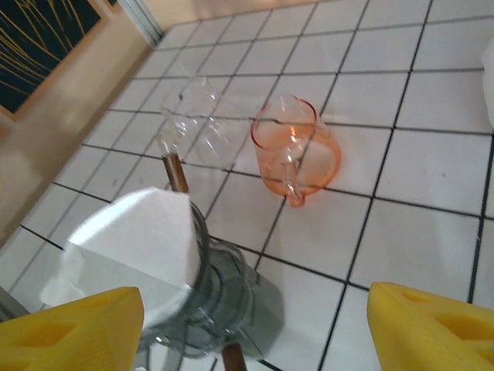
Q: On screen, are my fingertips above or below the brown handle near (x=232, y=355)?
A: Above.
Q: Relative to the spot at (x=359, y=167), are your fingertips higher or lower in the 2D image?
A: Lower.
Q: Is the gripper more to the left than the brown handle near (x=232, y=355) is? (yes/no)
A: No.
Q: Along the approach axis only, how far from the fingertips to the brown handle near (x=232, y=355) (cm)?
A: 8.5 cm.
